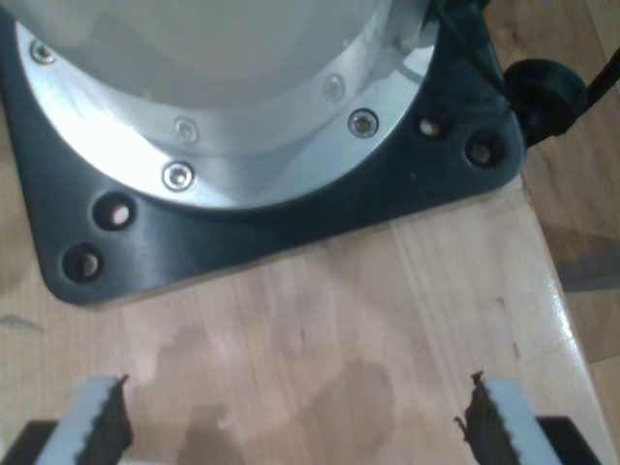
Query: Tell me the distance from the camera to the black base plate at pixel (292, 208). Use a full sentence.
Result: Measured from the camera, the black base plate at pixel (292, 208) is 6.8 in away.
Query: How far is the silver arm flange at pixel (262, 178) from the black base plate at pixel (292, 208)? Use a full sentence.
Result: A straight line from the silver arm flange at pixel (262, 178) to the black base plate at pixel (292, 208) would be 0.6 in long.
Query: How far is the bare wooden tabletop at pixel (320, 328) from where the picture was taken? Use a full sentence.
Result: The bare wooden tabletop at pixel (320, 328) appears at a camera distance of 6.9 in.
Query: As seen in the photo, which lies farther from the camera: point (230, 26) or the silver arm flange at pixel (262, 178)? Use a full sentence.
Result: Looking at point (230, 26) and the silver arm flange at pixel (262, 178), the one further back is the silver arm flange at pixel (262, 178).
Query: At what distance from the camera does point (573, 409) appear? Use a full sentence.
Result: The camera's distance to point (573, 409) comes out to 6.8 in.
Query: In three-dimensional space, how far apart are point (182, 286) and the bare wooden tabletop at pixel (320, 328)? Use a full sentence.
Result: Point (182, 286) and the bare wooden tabletop at pixel (320, 328) are 1.7 in apart.
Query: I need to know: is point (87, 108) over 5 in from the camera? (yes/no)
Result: yes
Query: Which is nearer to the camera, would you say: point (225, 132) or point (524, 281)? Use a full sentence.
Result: Between point (524, 281) and point (225, 132), the nearer to the camera turns out to be point (225, 132).
